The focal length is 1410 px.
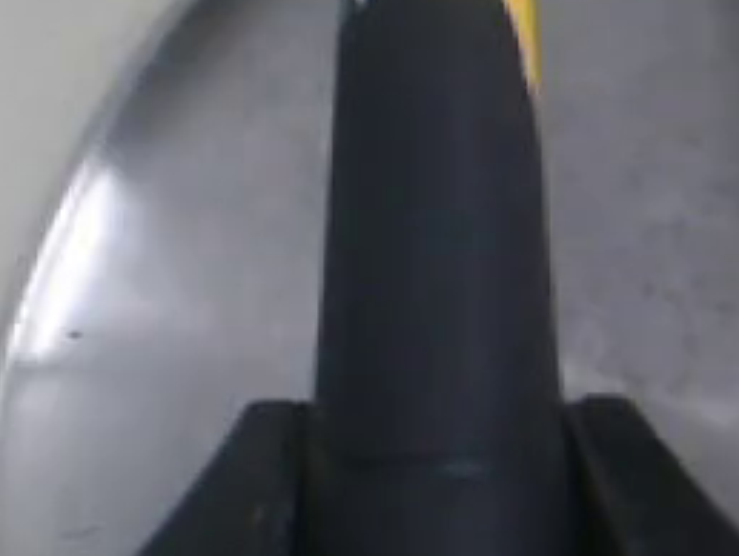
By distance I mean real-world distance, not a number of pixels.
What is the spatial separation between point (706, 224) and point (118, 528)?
0.094 meters

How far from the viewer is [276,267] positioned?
0.712 ft

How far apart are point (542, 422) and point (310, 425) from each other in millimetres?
16

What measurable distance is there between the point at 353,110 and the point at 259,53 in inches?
5.13

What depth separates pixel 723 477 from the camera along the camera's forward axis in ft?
0.575

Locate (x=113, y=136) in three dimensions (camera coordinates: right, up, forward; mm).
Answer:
(-44, 24, 241)

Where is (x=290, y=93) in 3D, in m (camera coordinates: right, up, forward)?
(-0.013, 0.030, 0.228)

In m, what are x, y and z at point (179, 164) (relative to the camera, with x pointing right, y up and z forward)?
(-0.031, 0.019, 0.233)

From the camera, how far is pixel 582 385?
0.617 ft

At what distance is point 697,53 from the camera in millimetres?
193

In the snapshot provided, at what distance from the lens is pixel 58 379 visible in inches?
8.93

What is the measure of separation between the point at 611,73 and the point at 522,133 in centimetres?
9.7

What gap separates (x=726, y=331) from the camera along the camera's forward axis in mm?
180

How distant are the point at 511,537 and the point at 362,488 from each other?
0.010 metres

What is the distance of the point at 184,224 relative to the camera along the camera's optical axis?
22.8 cm

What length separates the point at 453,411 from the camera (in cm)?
9.5

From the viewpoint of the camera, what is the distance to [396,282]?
9.9cm
